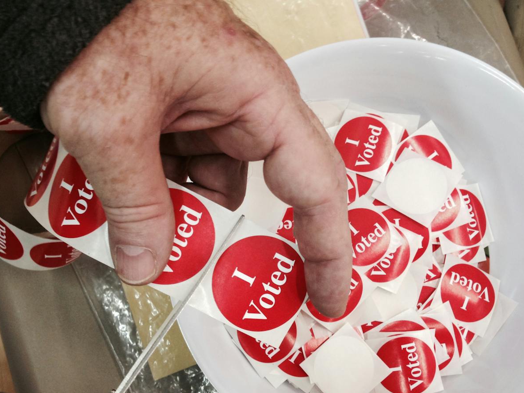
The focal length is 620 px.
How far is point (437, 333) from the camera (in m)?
0.297
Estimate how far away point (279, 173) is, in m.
0.249
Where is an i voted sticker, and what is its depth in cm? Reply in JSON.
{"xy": [258, 283], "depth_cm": 24.7}
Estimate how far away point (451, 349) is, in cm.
29.3
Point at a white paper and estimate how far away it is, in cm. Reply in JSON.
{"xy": [417, 187], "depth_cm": 30.7}
